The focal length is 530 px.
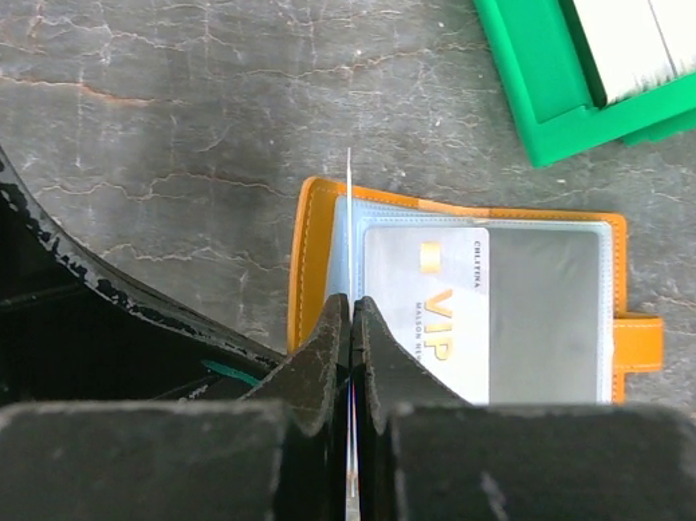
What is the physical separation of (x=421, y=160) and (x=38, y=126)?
16.5cm

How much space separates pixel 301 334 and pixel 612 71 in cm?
13.6

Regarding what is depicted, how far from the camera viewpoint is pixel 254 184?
0.738 feet

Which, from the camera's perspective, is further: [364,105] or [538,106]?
[364,105]

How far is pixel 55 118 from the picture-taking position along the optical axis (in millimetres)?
224

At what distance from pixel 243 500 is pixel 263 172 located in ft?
0.666

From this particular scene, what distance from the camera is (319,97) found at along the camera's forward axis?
228 millimetres

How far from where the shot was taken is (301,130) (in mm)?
227

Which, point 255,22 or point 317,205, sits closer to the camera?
point 317,205

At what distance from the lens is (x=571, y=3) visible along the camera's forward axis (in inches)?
6.96

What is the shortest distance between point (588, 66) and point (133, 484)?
19.4 centimetres

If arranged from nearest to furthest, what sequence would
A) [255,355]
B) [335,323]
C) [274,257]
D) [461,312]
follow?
[335,323] < [255,355] < [461,312] < [274,257]

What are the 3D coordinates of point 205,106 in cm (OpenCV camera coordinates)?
(-6.1, -6.7, 22.6)

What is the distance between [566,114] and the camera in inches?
7.30

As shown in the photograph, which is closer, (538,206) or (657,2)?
(657,2)

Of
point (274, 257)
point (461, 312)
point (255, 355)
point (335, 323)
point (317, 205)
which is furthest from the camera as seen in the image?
point (274, 257)

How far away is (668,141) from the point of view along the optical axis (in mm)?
231

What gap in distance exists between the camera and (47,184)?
0.223 m

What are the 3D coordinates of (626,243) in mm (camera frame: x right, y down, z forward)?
(123, -8, 227)

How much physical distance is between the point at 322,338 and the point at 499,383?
0.439 ft

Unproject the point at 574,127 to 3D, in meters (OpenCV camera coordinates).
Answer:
(0.081, -0.048, 0.185)

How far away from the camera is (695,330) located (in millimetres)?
226

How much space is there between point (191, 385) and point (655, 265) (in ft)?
0.657
